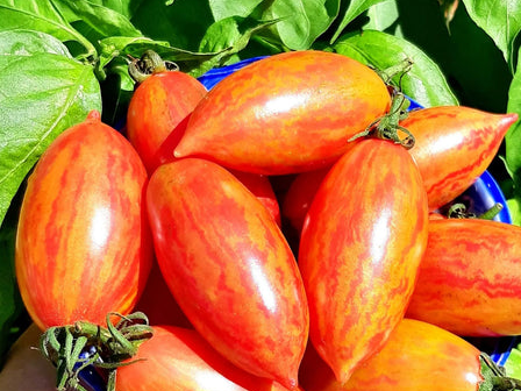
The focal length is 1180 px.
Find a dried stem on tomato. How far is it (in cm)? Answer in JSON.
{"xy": [94, 353], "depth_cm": 30.3}
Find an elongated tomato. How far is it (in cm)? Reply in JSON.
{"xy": [363, 250], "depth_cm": 30.4}
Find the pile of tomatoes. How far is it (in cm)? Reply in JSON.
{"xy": [285, 261], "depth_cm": 30.5}
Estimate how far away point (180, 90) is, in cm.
33.0
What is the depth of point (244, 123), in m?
0.313
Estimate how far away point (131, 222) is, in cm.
31.3
